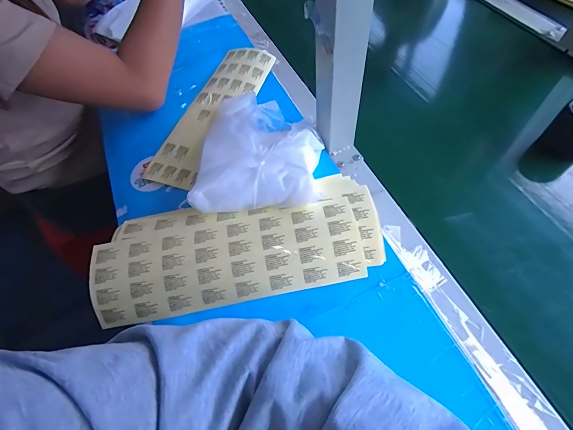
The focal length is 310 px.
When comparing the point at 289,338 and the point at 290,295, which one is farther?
the point at 290,295

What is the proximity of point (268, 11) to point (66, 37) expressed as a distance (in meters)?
0.599

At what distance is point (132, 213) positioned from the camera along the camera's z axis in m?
0.404

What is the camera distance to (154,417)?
191 millimetres

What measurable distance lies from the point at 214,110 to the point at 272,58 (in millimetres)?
154

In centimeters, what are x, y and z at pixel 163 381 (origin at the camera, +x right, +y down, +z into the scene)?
(-7.9, 10.7, 19.9)

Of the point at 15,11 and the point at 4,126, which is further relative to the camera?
the point at 4,126

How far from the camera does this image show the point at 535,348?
313 millimetres

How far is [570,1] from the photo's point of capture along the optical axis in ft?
1.965

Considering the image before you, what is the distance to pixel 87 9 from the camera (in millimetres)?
668

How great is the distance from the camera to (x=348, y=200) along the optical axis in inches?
14.17

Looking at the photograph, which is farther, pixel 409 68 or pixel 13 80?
pixel 409 68

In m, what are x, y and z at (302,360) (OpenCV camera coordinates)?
(0.012, 0.109, 0.232)

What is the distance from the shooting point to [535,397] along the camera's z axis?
279 millimetres

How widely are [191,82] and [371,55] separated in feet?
4.220

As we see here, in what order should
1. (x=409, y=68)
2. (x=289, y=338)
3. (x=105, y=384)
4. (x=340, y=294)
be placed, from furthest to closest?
(x=409, y=68)
(x=340, y=294)
(x=289, y=338)
(x=105, y=384)

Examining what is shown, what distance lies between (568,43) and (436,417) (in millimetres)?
626

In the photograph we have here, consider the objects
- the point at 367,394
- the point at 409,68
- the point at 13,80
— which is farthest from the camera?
the point at 409,68

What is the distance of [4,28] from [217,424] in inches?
18.37

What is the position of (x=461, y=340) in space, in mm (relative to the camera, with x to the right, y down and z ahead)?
(170, 122, 301)

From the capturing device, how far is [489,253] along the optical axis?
1.164ft

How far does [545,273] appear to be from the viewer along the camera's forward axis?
33.4 centimetres

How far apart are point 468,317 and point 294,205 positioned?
0.217 meters
